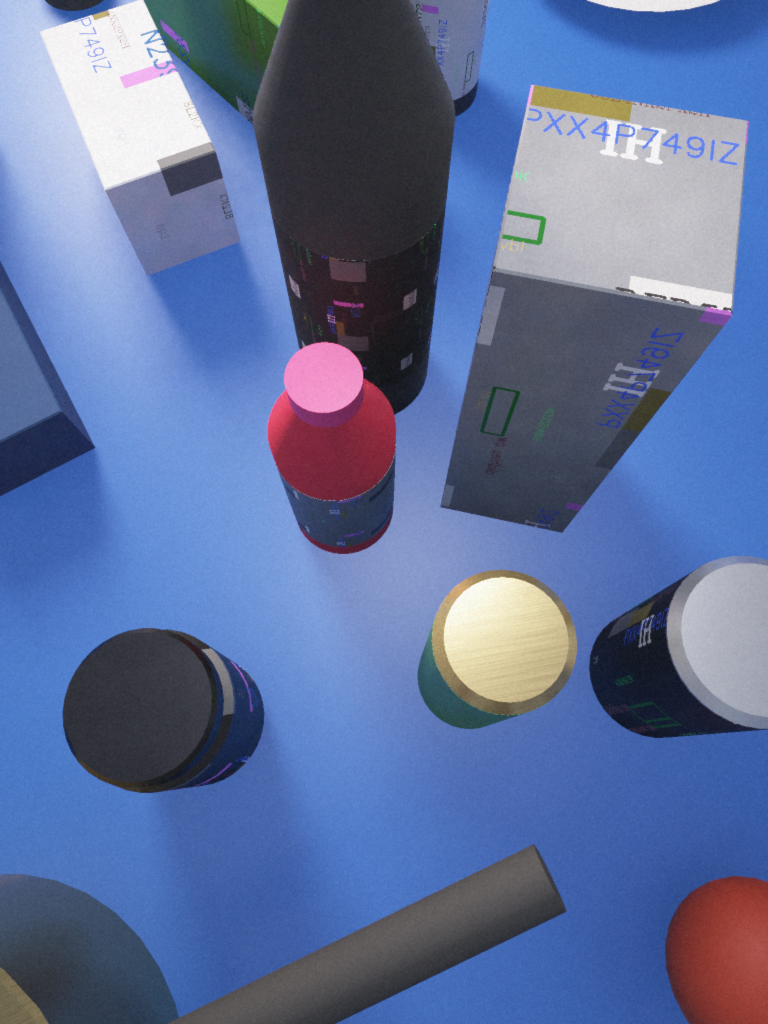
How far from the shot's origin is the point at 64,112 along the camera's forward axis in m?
0.518

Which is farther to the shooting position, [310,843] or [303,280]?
[310,843]

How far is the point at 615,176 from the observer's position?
229 mm

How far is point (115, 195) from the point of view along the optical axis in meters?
0.409

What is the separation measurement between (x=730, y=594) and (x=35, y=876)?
1.140 ft

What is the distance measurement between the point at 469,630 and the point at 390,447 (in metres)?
0.092

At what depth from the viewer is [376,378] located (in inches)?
15.52

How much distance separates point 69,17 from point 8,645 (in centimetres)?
46.2

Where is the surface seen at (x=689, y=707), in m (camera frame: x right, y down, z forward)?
(0.119, 0.076, 0.289)

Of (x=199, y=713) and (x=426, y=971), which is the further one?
(x=199, y=713)

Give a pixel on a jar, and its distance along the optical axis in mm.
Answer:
(161, 712), 284 mm

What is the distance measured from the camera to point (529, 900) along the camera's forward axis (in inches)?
9.12

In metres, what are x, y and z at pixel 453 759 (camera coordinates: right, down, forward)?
(0.036, 0.127, 0.382)

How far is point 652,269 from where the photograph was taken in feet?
0.717

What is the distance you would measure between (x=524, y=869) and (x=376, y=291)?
0.231m

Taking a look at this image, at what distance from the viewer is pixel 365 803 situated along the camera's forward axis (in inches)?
14.76

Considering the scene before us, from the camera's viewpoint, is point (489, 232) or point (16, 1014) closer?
point (16, 1014)

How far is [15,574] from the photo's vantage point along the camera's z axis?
41.3 cm
